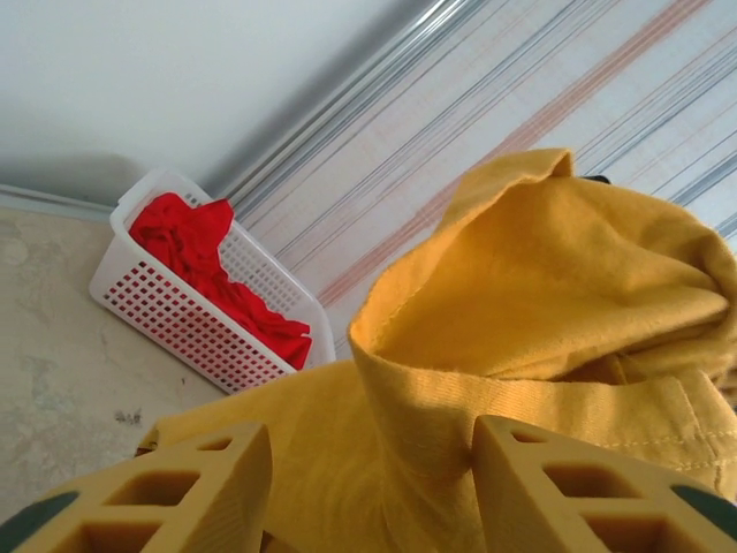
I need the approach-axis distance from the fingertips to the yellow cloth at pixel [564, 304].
38 mm.
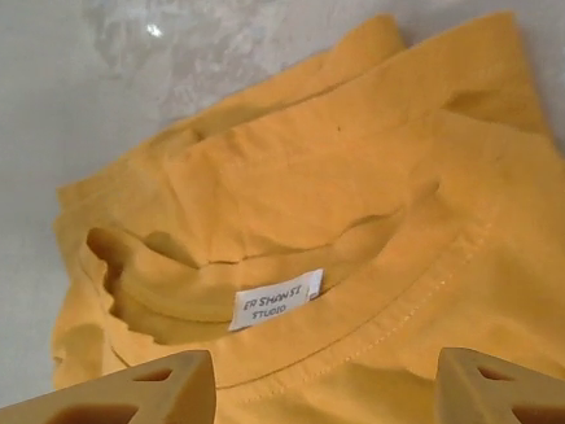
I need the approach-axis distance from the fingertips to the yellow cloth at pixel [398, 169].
85 mm.
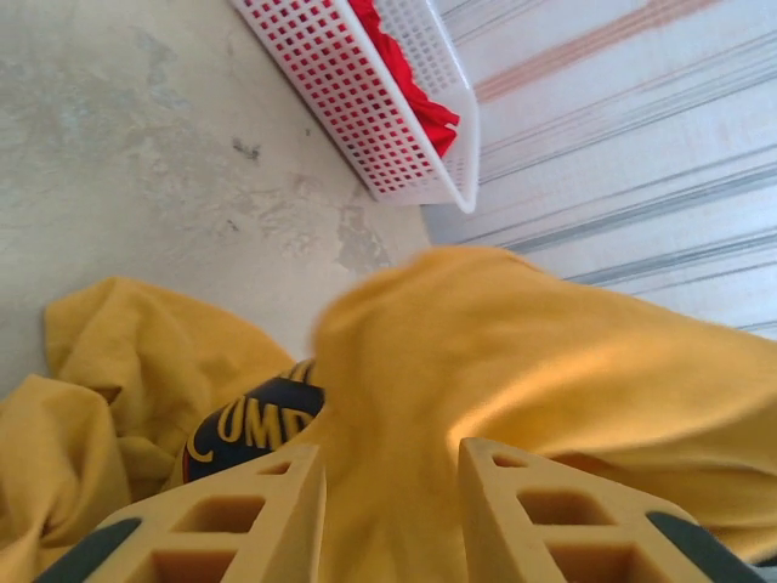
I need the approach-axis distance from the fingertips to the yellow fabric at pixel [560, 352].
31 mm.
